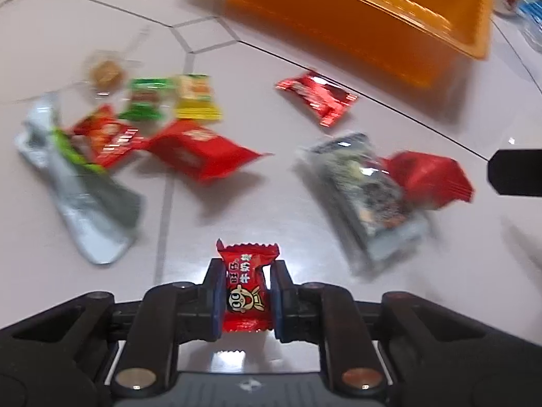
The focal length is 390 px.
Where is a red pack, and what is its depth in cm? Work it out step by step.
Position in the image: (200, 154)
Opposite edges: (191, 179), (213, 131)
Span in the image = sqrt((213 - 191)^2 + (179 - 131)^2) = 53 px
Actual span: about 3.0 cm
Depth = focal length * actual span / span in the image = 390 * 3.0 / 53 = 22.1 cm
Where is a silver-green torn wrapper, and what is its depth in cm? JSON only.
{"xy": [79, 183], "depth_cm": 20.0}
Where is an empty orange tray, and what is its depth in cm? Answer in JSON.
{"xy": [364, 1], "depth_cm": 26.1}
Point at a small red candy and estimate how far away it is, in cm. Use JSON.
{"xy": [244, 286], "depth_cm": 13.7}
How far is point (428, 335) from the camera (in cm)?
7.0
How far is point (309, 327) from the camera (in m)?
0.095
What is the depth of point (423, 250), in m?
0.220
